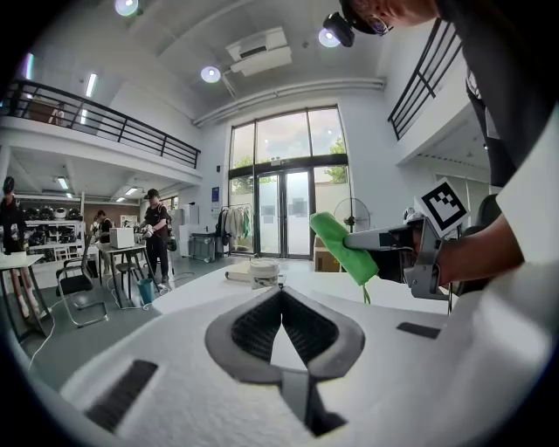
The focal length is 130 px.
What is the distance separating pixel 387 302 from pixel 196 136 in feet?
19.239

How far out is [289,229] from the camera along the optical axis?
3.442m

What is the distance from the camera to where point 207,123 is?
12.664 feet

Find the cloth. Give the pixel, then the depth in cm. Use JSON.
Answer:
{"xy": [341, 248], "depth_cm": 21.0}

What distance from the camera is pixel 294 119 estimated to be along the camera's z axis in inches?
131.38

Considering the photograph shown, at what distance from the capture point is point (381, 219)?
8.376 ft

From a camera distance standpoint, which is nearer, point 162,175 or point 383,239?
point 383,239

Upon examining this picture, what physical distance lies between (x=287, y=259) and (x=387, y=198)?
9.443 feet

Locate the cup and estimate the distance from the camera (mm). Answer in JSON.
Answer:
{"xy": [263, 272], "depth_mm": 318}

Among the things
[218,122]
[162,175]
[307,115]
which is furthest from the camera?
[218,122]

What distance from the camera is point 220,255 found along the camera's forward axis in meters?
3.623

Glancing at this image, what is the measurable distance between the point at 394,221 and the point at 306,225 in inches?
83.57

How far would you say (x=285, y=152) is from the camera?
11.249ft

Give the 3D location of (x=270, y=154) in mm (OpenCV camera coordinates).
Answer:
(-274, -1972, 3560)

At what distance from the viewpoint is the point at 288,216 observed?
344.6 centimetres

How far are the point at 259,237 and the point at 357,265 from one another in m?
3.582

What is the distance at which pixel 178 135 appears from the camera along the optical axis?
307.5 centimetres

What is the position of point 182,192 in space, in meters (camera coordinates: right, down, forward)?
(-3.618, -1.102, 4.182)

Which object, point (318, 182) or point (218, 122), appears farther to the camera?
point (218, 122)
